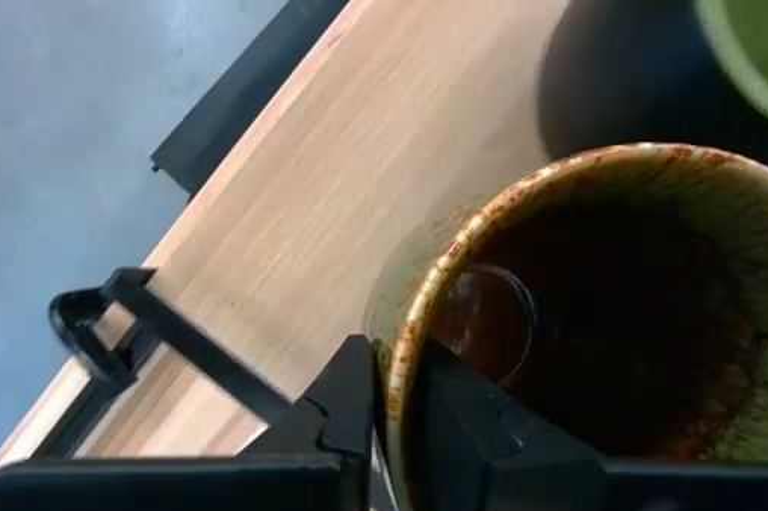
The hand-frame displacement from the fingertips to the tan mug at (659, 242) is 7 centimetres right, 2 centimetres up and 3 centimetres forward.
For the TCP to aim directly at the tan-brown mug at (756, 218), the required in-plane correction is 7 centimetres right and 3 centimetres up.
